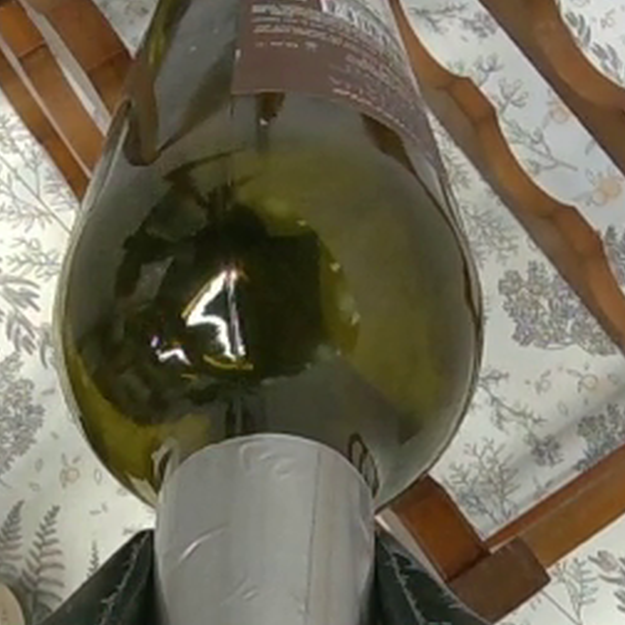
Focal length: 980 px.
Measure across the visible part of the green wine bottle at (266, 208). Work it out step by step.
True span ≈ 6.1 cm
Endpoints: (85, 205), (454, 213)
Span in the image = sqrt((454 - 85)^2 + (213 - 205)^2) = 369 px
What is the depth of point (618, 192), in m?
0.577
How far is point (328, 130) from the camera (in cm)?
15.5
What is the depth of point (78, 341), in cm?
15.1
